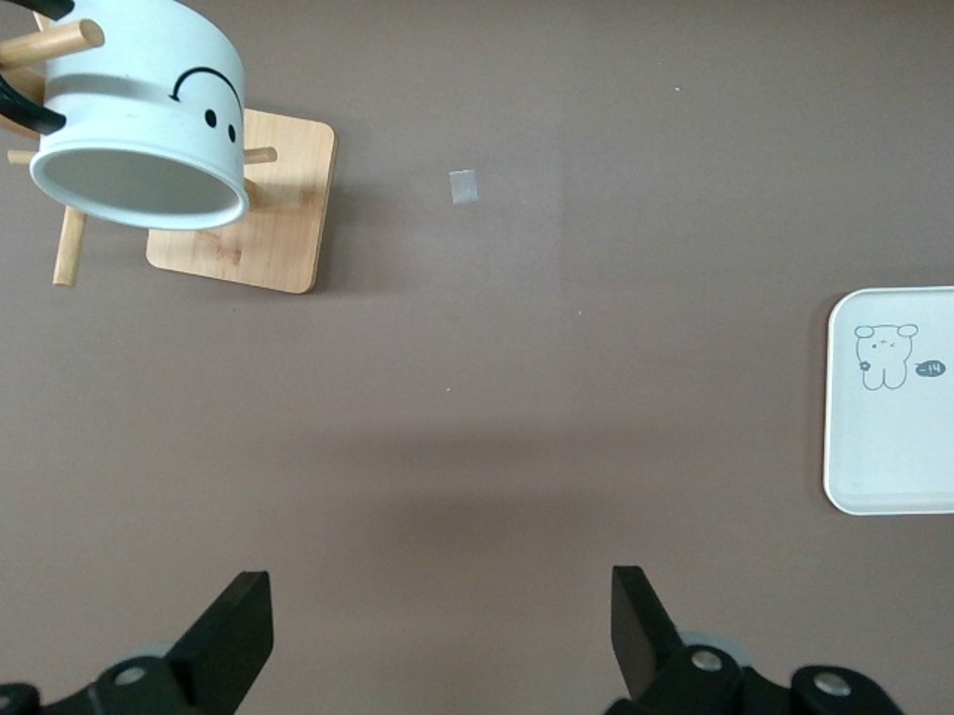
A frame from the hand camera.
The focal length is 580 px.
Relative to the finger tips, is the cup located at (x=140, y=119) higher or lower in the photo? higher
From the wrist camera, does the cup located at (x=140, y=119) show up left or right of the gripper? left
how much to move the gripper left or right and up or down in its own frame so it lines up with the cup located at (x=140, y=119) 5.6 inches to the left and 6.4 inches up
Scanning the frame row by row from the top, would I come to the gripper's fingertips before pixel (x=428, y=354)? no
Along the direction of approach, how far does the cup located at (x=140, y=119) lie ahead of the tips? about 4.2 inches
